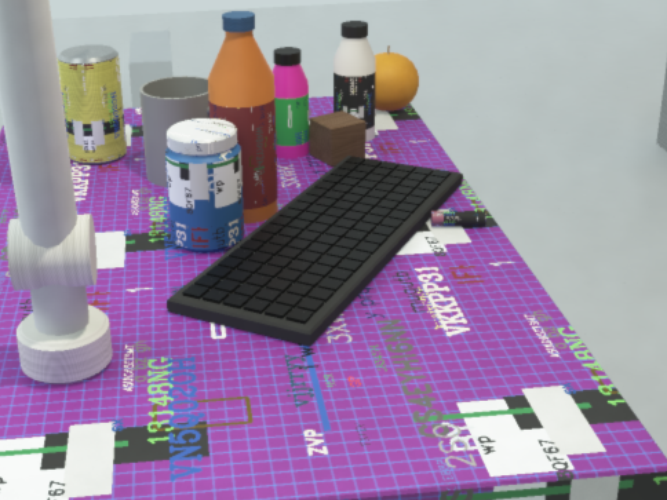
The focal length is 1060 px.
Tell me how far into the scene the battery located at (x=458, y=218) sits, measured from the camera. Give it in millimeters. Tell me briefly.
Answer:
1004 millimetres from the camera.
distance from camera to the can located at (x=93, y=103)? Give it in millimeters. Tell me briefly.
Answer:
About 1129 millimetres.
distance from camera to pixel (x=317, y=142)? Give it in millimeters. Answer in a sentence.
Answer:
I'd estimate 1164 millimetres.
Is it pixel (x=77, y=256) or the keyboard located at (x=317, y=251) that's farther from the camera? Answer in a sentence.
Answer:
The keyboard located at (x=317, y=251) sits farther back.
What's the difference between how far pixel (x=364, y=33) is and how far pixel (x=358, y=230) is from the camera? Give it in millimeters. Tell me briefly.
Answer:
Something like 210 millimetres.
